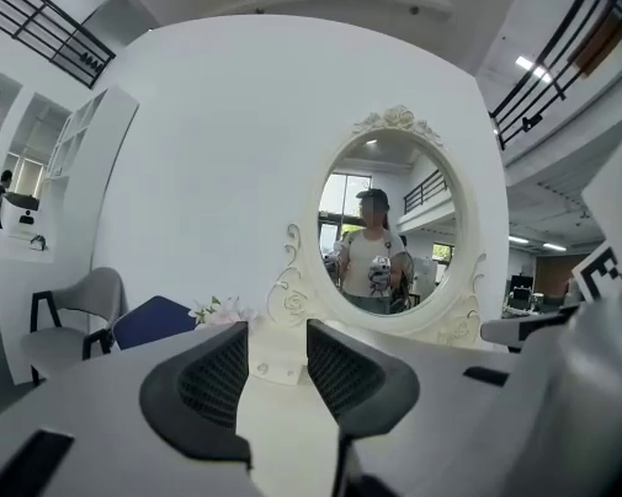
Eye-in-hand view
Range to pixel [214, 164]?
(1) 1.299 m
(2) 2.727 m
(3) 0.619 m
3
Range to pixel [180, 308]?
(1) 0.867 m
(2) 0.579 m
2
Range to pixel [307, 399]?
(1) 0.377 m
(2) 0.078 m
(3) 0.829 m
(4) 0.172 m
1
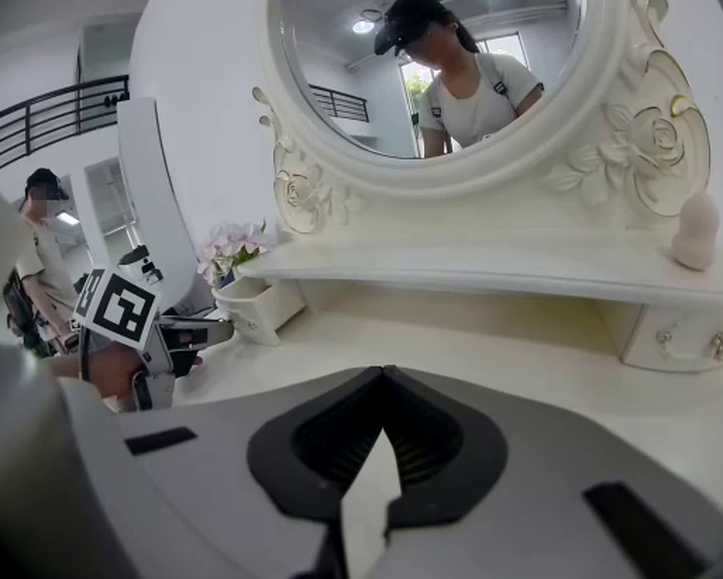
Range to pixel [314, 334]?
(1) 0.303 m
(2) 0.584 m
1
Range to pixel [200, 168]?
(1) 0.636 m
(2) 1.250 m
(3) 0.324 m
1
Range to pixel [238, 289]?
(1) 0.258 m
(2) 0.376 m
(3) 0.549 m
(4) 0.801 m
2
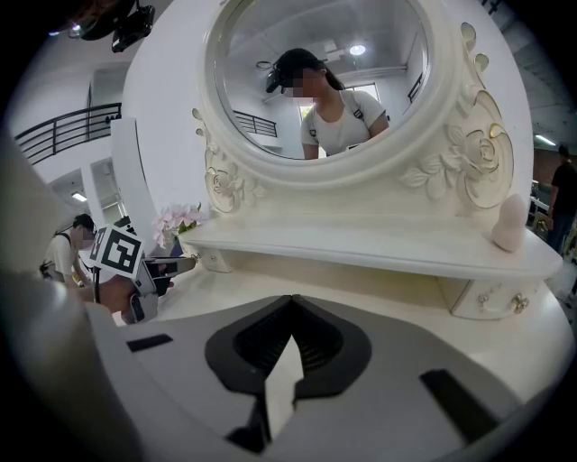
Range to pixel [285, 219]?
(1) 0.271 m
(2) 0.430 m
1
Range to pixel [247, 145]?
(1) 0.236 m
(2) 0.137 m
1
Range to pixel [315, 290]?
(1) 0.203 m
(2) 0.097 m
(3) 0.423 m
1
